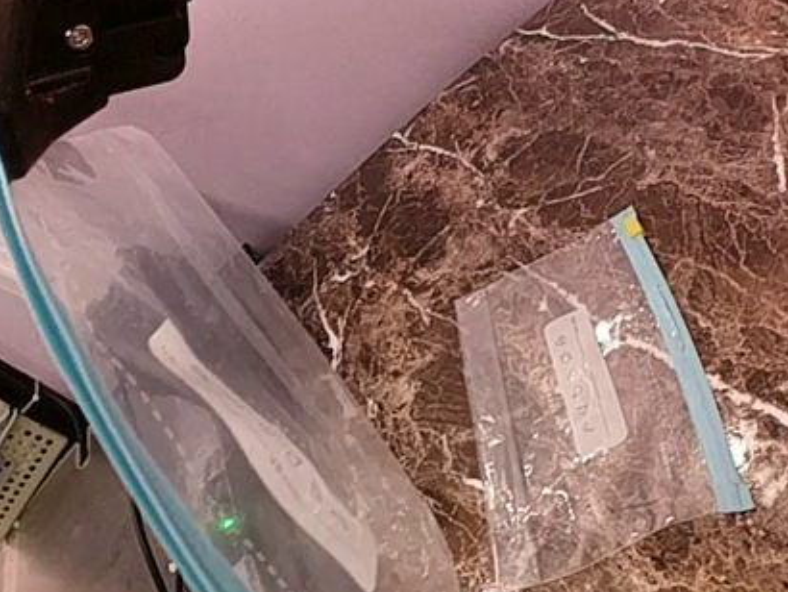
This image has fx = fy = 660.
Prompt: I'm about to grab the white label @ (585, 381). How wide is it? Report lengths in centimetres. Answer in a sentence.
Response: The breadth of the white label @ (585, 381) is about 2.8 cm.

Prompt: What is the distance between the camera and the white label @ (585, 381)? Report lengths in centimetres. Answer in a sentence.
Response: Looking through the camera, the white label @ (585, 381) is about 34.0 cm away.

